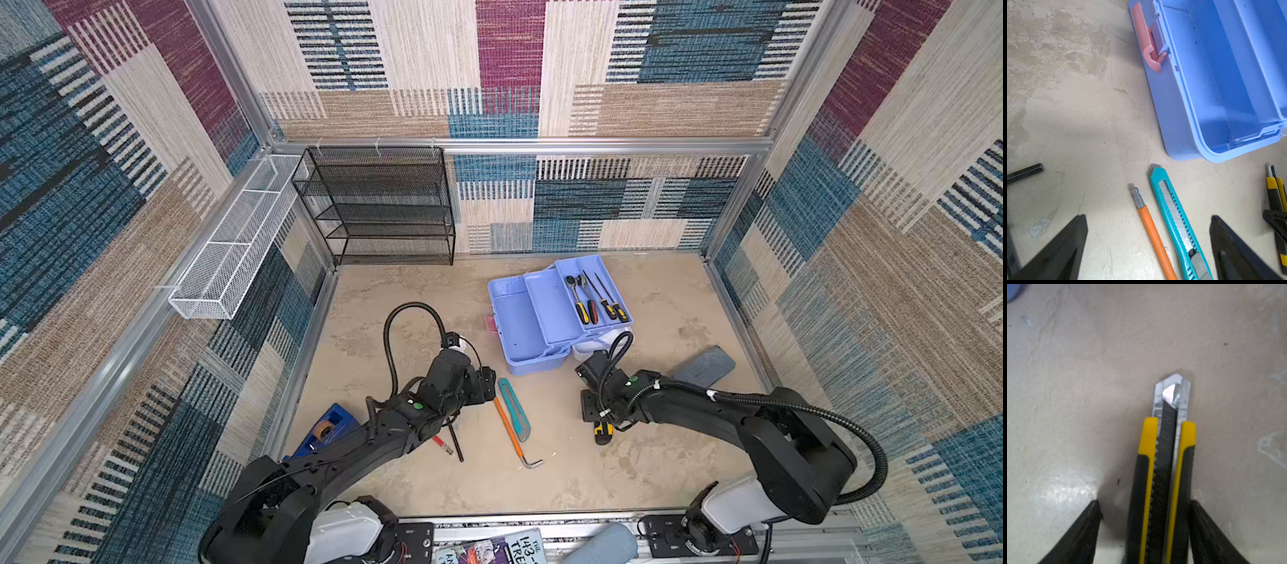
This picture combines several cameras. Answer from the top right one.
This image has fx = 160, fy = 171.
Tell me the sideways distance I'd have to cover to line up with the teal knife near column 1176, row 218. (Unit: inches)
Right 1.5 inches

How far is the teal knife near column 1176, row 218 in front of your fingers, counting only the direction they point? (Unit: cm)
About 6.5 centimeters

